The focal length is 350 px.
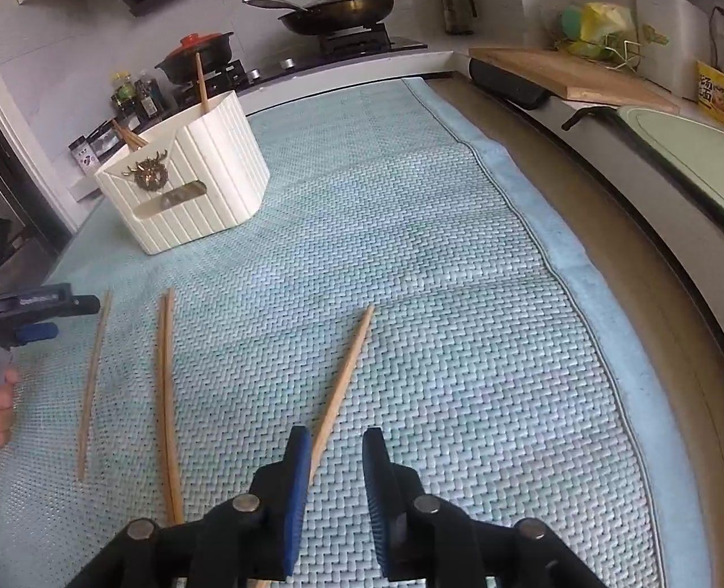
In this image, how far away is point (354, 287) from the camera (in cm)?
25.5

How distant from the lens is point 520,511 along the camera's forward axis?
0.130m

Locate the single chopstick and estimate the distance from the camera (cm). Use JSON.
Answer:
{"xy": [89, 385], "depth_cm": 24.3}

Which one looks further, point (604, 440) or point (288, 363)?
point (288, 363)

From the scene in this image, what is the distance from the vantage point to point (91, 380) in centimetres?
24.8

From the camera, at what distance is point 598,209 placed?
26.8cm

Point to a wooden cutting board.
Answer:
[573, 80]

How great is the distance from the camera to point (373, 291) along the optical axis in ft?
0.823

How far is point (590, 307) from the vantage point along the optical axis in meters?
0.200

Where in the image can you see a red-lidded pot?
(214, 52)

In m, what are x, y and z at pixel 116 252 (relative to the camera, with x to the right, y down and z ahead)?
(-0.351, -0.073, 0.412)

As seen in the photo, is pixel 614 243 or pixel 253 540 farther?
pixel 614 243

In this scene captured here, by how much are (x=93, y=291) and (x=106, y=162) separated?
17.0 cm

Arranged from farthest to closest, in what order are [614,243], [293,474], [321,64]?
[321,64] → [614,243] → [293,474]

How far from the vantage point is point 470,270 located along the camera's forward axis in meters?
0.244

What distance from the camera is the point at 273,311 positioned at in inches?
10.05

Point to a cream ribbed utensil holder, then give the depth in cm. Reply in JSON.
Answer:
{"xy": [186, 178], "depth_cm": 30.2}

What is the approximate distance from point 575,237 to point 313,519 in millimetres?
277

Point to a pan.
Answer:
(340, 6)

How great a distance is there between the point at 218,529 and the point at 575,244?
29.0cm

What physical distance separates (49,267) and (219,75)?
81.9 cm

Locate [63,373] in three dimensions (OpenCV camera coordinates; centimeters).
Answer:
(-32.2, 7.4, 26.7)
